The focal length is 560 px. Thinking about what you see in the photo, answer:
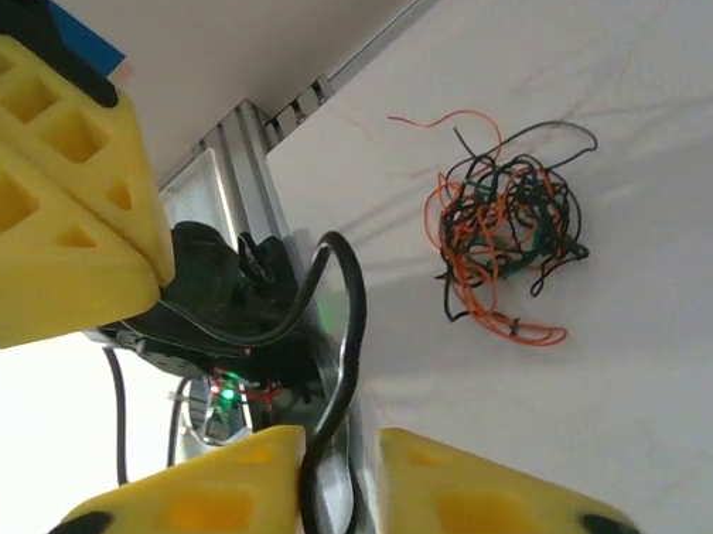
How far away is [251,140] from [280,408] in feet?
0.98

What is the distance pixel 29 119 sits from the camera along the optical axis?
10.8 centimetres

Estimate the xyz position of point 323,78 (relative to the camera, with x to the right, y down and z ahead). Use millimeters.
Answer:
(-35, -199, 579)

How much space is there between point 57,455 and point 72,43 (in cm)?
41.1

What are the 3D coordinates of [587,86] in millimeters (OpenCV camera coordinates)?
(152, -119, 367)

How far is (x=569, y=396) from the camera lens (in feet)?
0.98

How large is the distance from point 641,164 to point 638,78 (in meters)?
0.06

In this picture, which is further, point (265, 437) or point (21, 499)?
point (21, 499)

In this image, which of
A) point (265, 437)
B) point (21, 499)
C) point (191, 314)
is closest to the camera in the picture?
point (265, 437)

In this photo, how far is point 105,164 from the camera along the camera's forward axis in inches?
4.20

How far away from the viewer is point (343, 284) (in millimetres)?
420

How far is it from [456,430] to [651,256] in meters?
0.14

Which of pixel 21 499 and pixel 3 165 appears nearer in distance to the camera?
pixel 3 165

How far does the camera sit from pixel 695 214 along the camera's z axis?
29.8 cm

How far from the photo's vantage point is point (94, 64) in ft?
1.73

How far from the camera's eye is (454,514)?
0.243 ft

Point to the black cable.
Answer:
[355,325]

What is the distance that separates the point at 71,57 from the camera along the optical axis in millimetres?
113
